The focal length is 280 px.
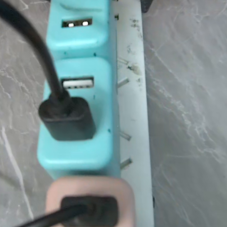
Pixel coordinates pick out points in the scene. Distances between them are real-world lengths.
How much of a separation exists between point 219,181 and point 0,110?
0.459 ft

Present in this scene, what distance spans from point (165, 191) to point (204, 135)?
41mm

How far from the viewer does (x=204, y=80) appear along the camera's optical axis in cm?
18.9

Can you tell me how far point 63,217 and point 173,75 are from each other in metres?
0.136

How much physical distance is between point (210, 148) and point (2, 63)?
0.480 feet

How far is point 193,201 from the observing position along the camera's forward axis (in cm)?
16.2

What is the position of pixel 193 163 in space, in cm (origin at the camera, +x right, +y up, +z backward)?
(4.6, -2.7, -17.0)

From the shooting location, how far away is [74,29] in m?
0.107

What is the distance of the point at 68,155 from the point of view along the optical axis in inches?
3.37

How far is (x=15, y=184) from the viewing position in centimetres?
16.1

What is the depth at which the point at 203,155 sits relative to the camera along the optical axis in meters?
0.171

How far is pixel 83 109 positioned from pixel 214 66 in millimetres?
140

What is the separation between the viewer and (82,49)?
10.5 centimetres

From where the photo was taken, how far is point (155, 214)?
15.9 cm

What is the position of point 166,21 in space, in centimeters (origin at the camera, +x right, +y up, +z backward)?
(3.7, 6.3, -20.5)

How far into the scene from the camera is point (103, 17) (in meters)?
0.108

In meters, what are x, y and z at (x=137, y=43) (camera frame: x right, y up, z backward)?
(0.015, 0.042, -0.179)

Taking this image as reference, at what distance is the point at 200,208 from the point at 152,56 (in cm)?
9.4
